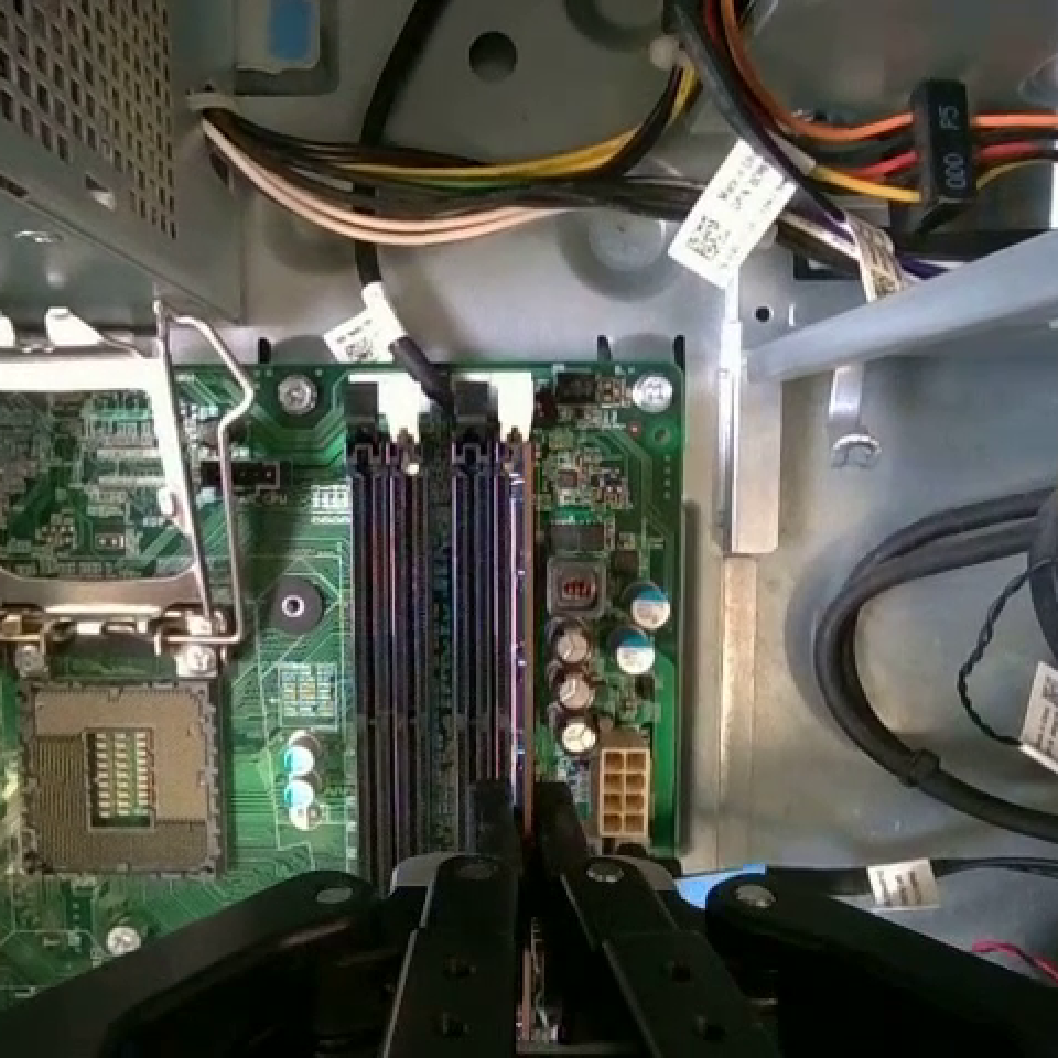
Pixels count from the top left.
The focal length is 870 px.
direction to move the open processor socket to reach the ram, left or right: right
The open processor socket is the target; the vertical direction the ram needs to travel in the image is down.
